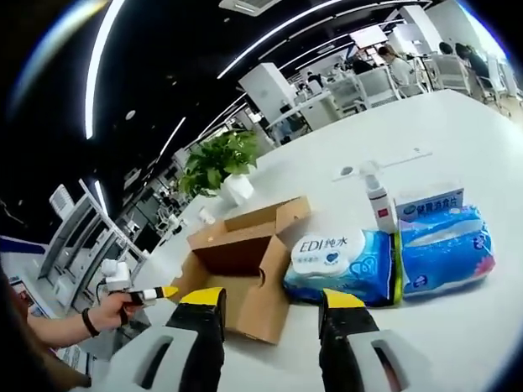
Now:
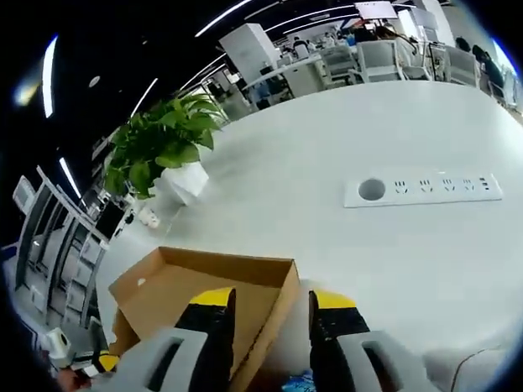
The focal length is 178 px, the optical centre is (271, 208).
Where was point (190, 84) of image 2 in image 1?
[215, 123]
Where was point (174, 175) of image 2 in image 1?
[232, 182]
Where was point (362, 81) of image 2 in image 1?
[365, 108]
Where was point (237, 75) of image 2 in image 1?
[258, 115]
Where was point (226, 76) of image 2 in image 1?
[248, 116]
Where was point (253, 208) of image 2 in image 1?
[286, 193]
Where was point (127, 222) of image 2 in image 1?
[175, 232]
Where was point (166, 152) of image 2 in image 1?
[230, 164]
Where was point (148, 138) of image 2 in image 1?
[216, 157]
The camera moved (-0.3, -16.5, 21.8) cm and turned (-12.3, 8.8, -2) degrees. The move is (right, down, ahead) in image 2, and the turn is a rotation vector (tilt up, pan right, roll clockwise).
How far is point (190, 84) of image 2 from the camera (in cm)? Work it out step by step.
Same point in image 1: (215, 123)
Lens distortion: too large to triangulate
Depth by eye ≈ 417.9 cm
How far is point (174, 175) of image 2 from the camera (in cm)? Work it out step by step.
Same point in image 1: (232, 182)
Lens distortion: too large to triangulate
Depth by eye ≈ 40.2 cm
